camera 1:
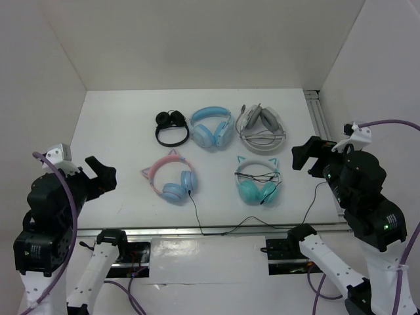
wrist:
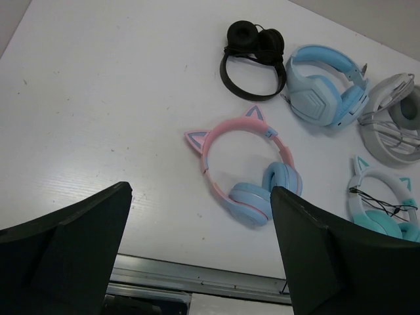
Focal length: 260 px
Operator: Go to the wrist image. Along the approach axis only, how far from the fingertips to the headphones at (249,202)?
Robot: 5.3 in
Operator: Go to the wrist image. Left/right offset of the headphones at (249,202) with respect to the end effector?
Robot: right by 2.8 in
